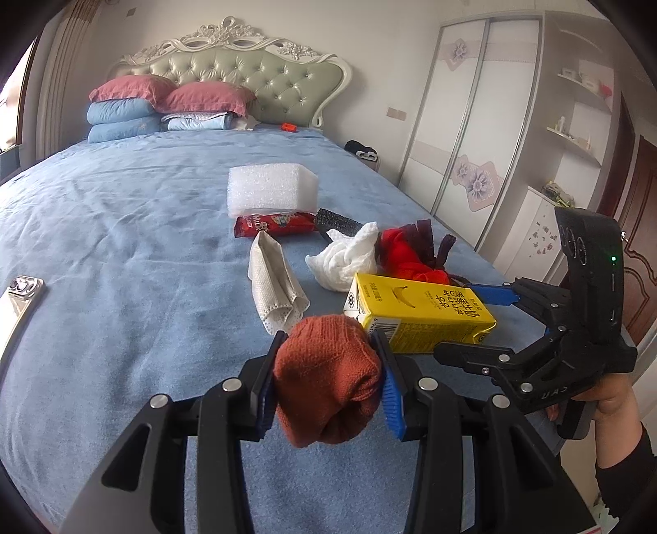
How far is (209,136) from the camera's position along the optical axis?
38.60 inches

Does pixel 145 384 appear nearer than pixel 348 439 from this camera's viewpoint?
No

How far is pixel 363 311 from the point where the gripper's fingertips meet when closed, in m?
0.04

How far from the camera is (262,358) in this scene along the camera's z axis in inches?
3.72

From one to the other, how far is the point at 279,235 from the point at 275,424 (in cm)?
21.6

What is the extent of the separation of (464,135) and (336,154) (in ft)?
4.03

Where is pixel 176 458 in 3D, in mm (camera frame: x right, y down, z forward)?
(-46, 55, 50)

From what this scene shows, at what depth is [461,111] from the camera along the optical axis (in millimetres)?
1447

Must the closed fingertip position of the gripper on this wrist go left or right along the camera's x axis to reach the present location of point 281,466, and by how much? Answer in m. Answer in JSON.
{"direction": "left", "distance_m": 0.025}

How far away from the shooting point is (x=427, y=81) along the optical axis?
5.619ft

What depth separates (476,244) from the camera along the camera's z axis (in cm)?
146.8

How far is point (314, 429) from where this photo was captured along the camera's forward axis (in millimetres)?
89

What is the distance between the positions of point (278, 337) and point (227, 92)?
5.446ft

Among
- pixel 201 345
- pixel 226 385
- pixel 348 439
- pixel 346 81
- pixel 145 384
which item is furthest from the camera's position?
pixel 346 81

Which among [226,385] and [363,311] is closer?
[226,385]

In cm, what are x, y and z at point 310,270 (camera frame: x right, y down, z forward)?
(-1.9, -0.4, 23.6)

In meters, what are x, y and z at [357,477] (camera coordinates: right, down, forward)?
(0.014, 0.109, 0.103)

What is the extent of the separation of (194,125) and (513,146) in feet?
6.41

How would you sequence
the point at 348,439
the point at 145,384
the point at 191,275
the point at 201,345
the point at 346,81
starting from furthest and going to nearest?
the point at 346,81 → the point at 191,275 → the point at 201,345 → the point at 145,384 → the point at 348,439

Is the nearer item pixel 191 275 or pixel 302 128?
pixel 191 275

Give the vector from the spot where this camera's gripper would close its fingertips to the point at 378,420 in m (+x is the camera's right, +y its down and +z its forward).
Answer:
(0.029, 0.054, 0.003)

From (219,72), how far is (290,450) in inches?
85.84

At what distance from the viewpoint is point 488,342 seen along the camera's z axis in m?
0.21

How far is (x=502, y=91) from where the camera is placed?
1.05 meters

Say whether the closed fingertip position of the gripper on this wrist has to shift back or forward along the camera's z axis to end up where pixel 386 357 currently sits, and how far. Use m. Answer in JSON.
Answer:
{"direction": "back", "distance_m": 0.036}

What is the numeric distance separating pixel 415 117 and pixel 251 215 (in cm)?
238.5

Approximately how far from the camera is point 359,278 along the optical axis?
18.1cm
